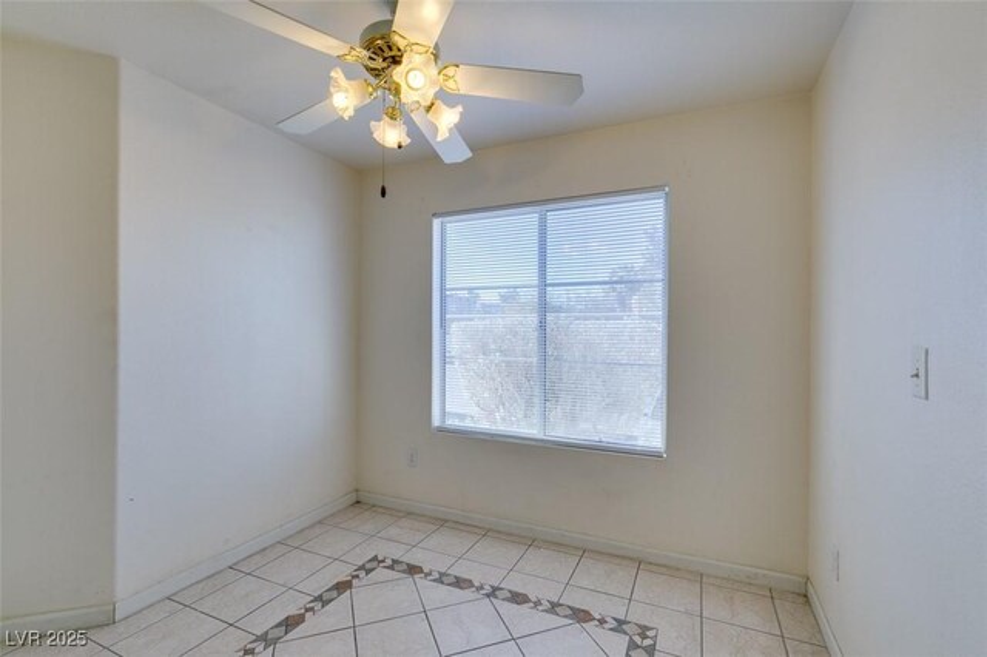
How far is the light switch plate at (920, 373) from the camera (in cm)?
111.3
